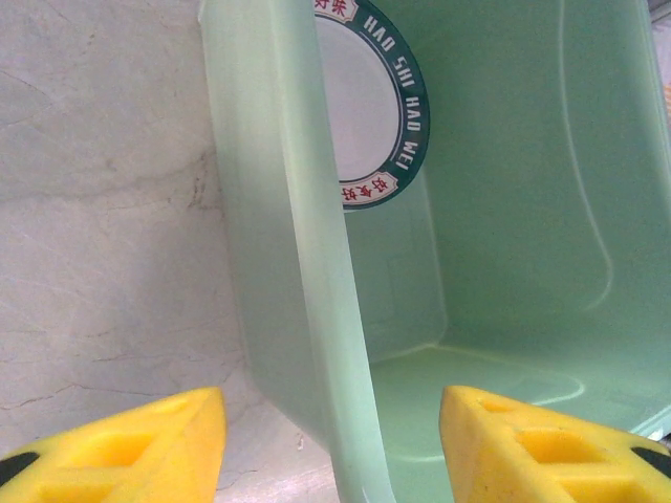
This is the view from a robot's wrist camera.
<question>How far do the arm's fingertips sit from the bin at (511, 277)? (in inches) Round it. Reply in plain English.</question>
<answer>From the end effector fingertips to the bin it is 11 in.</answer>
<question>Please report the distance between the lens and the round white teal-edged plate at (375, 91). (in inches) Round it. Reply in plain English.</question>
<answer>The round white teal-edged plate appears at a camera distance of 14 in.</answer>
<question>Does the end effector need a leftward or rightward shift to align with the round white teal-edged plate? Reply in plain English.</question>
<answer>The side of the gripper that the round white teal-edged plate is on is the right.</answer>
